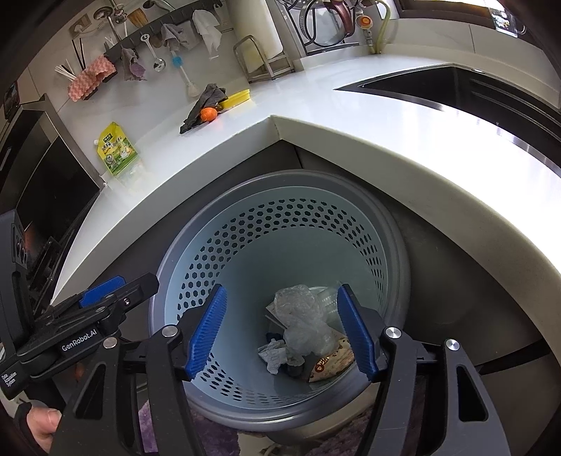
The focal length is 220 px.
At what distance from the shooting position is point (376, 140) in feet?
0.399

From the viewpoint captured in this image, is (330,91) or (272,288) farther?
(272,288)

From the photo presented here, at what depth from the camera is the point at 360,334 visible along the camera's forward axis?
3.07 inches

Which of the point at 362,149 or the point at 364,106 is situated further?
the point at 364,106

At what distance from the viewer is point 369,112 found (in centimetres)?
15.5

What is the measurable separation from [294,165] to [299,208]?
0.070 metres

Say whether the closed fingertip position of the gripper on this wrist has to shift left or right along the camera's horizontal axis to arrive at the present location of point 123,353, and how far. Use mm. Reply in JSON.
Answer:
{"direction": "left", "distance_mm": 63}

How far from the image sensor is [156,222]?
24.7 cm

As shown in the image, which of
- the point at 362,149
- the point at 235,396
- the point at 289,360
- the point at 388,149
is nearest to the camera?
the point at 388,149

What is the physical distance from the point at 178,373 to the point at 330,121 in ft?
0.650

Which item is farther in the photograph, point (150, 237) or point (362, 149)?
point (150, 237)

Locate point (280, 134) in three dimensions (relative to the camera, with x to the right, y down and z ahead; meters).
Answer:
(-0.001, -0.131, 0.248)

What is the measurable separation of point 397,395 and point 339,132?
16.3cm

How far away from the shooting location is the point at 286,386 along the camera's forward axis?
282mm

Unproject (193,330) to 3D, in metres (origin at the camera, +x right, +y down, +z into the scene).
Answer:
(-0.036, 0.037, 0.077)

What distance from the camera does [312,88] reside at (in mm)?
275

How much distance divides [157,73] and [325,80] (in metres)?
0.616

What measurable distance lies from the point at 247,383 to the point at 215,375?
0.158 feet

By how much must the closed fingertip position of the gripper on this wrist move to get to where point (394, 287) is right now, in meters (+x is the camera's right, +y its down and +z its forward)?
(0.076, -0.004, 0.001)

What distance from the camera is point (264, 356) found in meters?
0.321

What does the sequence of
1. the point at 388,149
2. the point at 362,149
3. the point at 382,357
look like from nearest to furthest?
the point at 382,357 < the point at 388,149 < the point at 362,149

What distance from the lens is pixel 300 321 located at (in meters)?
0.336

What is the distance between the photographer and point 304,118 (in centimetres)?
18.8

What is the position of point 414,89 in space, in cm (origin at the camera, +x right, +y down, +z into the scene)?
(22.8, -25.7, 25.2)

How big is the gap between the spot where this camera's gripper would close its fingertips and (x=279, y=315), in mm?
244

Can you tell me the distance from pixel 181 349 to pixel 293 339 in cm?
28.8

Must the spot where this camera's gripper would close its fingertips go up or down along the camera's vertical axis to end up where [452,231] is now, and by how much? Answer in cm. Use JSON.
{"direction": "up", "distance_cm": 4.1}
